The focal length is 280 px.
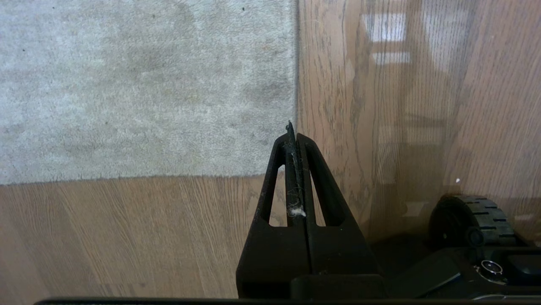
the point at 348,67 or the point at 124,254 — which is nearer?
the point at 348,67

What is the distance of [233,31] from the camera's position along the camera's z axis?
0.419m

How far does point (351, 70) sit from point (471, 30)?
189 mm

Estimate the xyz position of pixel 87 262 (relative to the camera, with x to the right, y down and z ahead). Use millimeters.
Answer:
(-422, 238, 623)

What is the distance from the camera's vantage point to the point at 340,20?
0.422 metres

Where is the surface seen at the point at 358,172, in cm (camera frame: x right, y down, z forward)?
(16.4, 2.7, 52.0)

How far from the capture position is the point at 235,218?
0.565m

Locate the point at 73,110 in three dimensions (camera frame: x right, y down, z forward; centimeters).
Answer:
(-34.8, -8.3, 47.7)

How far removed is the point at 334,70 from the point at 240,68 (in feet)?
0.506

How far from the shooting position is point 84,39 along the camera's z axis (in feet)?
1.412

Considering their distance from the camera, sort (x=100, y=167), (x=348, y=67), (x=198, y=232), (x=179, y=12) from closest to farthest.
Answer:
(x=179, y=12) < (x=348, y=67) < (x=100, y=167) < (x=198, y=232)

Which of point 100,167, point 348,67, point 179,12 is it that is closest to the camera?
point 179,12

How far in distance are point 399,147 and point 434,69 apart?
5.50 inches

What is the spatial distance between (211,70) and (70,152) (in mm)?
316

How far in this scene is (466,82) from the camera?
452 millimetres

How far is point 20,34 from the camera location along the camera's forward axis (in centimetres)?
43.1

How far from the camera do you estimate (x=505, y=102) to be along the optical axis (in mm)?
462

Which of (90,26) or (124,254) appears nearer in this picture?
(90,26)

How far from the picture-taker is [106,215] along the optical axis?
0.573m

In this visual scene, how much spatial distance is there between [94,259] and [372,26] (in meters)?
0.734

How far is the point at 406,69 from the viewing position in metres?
0.447

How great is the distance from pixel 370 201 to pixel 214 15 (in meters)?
0.433

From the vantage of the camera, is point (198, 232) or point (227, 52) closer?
point (227, 52)
